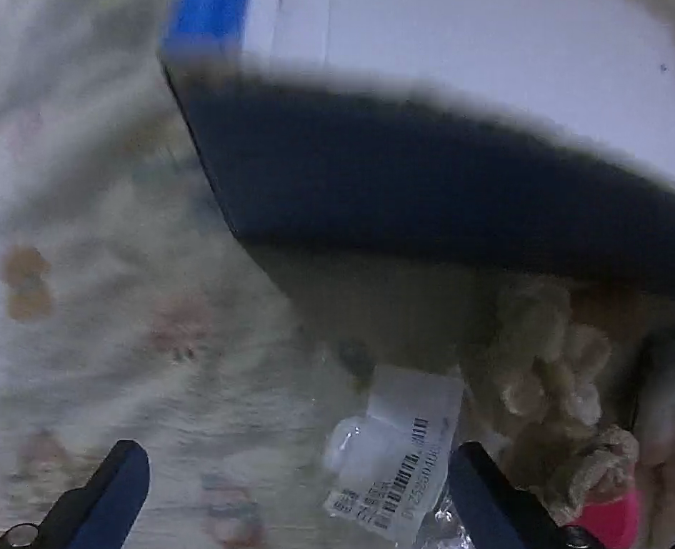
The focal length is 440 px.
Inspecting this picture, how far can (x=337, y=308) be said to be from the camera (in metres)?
0.169

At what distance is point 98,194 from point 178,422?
0.099 meters

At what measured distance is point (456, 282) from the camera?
18.0 centimetres

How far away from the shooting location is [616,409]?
0.178 meters

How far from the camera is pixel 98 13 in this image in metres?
0.184

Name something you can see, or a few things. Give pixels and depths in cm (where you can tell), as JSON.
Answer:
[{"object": "bedspread", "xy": [54, 339], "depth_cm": 14.5}, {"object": "clear labelled plastic packet", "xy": [397, 460]}]

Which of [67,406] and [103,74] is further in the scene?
[103,74]

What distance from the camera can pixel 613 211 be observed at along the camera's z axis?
96 millimetres

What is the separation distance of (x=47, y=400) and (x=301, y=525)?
109 mm

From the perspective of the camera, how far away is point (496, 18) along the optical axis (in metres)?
0.206

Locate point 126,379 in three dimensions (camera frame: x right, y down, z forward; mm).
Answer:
(-79, 38, 149)

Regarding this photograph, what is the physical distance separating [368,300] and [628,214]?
0.338ft

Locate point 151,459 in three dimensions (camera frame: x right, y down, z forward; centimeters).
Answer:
(-6.9, 6.8, 14.2)

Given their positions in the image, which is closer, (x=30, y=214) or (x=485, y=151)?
(x=485, y=151)

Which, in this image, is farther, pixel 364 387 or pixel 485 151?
pixel 364 387

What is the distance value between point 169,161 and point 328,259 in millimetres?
78

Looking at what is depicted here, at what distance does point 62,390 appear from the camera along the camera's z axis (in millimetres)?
141

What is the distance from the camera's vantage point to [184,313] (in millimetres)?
159
